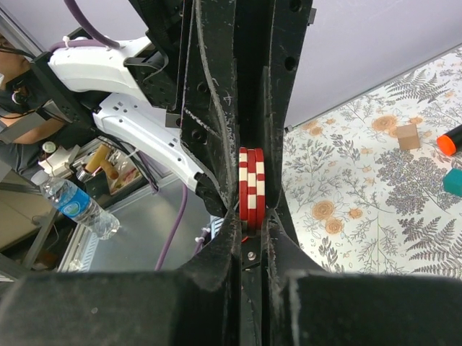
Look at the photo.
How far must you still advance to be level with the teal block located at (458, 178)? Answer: 185 millimeters
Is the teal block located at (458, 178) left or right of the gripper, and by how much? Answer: Right 277 millimeters
